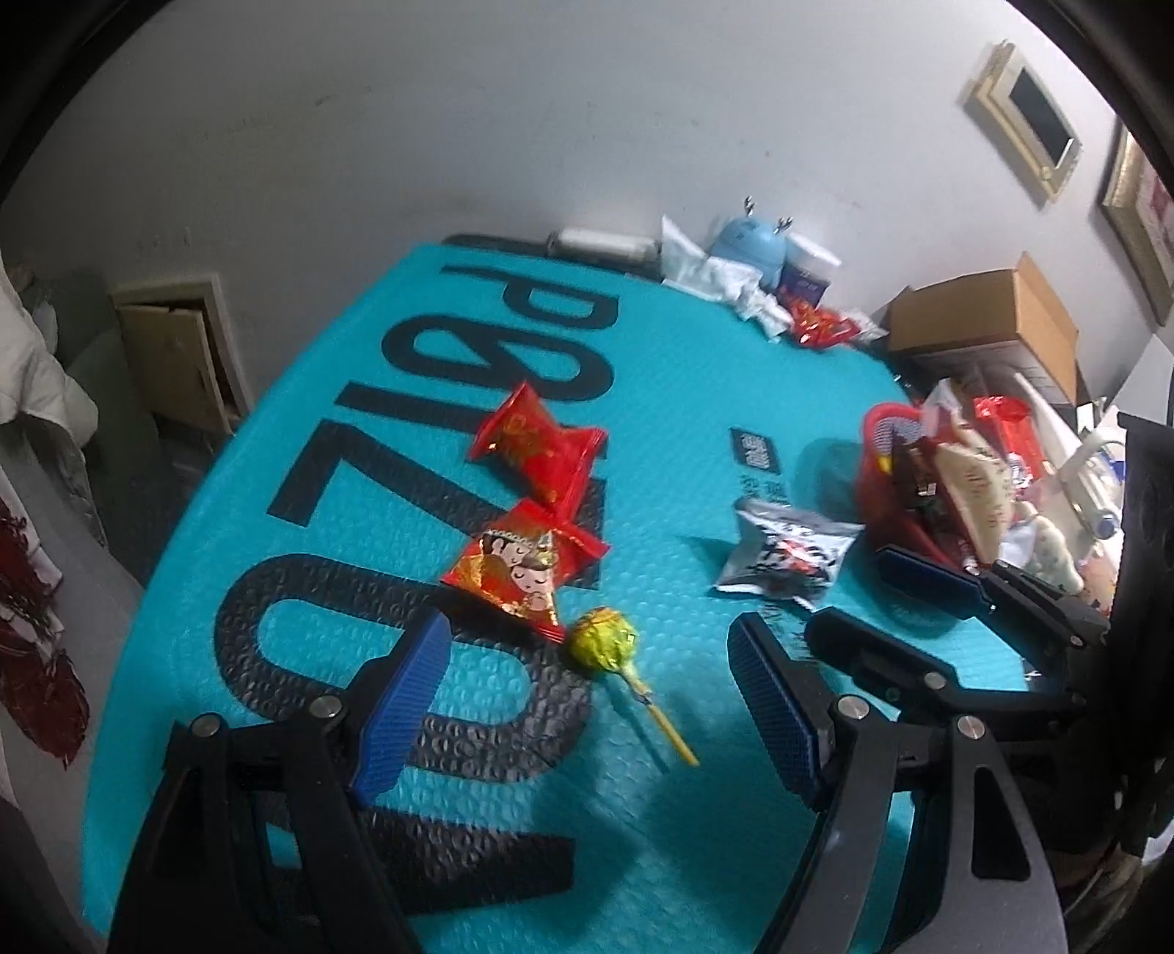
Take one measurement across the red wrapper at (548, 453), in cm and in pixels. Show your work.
Physical span ≈ 6.2 cm
Edges: (489, 417), (588, 478)
Apparent span = sqrt((588 - 489)^2 + (478 - 417)^2) = 116 px
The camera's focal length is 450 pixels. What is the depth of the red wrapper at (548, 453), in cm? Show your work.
Depth = focal length * physical span / apparent span = 450 * 6.2 / 116 = 24.1 cm
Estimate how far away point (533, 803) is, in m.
0.144
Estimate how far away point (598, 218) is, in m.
0.477
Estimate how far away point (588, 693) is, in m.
0.179
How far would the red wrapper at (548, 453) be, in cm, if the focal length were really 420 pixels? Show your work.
Depth = focal length * physical span / apparent span = 420 * 6.2 / 116 = 22.4 cm
